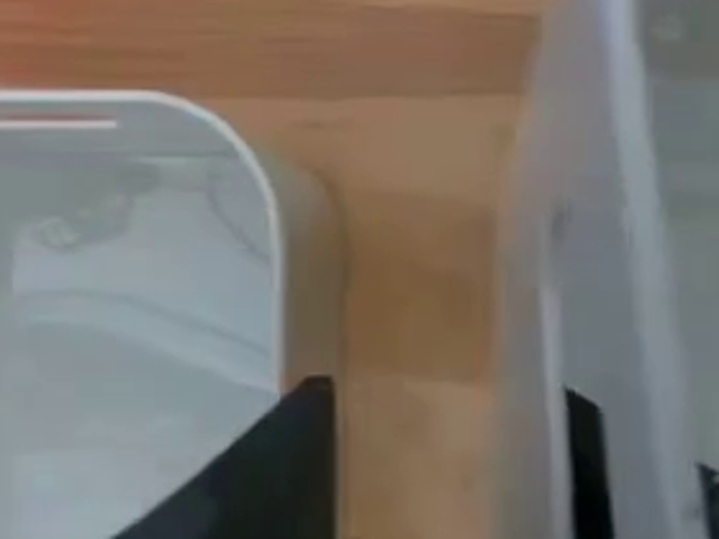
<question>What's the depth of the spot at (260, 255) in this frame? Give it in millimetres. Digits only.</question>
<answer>223</answer>
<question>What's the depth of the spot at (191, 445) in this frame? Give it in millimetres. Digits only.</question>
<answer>230</answer>
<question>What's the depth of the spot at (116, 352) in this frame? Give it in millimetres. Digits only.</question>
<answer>233</answer>
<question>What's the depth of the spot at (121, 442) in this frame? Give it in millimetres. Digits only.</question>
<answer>234</answer>
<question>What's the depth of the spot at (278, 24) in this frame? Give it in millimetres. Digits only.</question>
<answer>219</answer>
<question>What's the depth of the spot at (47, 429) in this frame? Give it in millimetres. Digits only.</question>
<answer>239</answer>
